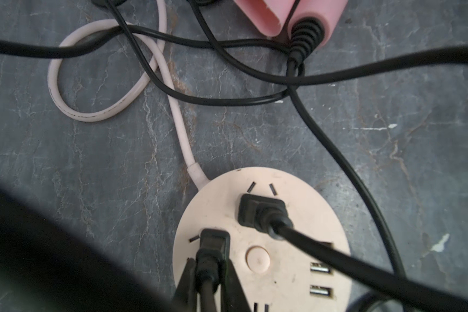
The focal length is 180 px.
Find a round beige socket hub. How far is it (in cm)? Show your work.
Position in the image: (293, 288)
Opposite edges: (186, 208), (351, 282)
Span in the image = sqrt((351 - 186)^2 + (282 - 208)^2) = 181 px
True span ≈ 10.6 cm
Depth = focal length * true span / span in the image = 180 * 10.6 / 181 = 10.5 cm
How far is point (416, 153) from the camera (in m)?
0.137
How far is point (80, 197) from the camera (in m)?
0.158
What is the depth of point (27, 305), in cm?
14.8
